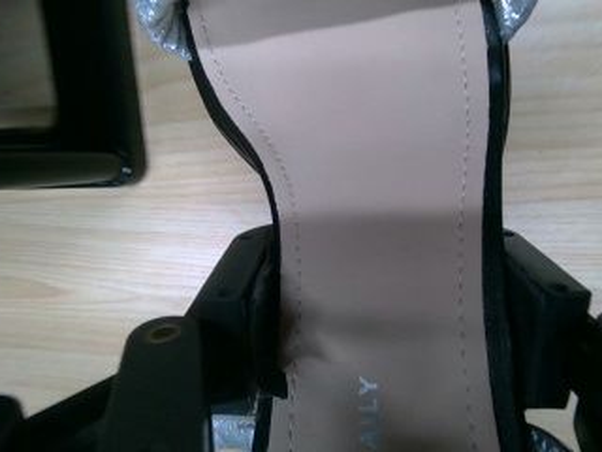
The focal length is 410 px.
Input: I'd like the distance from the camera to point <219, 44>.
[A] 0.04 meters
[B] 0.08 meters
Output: B
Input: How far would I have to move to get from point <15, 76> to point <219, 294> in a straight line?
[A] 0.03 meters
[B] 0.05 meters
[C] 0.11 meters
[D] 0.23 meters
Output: D
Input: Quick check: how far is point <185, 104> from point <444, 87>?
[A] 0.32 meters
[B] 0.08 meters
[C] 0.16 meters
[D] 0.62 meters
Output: C
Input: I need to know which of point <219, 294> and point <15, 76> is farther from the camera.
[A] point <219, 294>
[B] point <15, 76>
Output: B
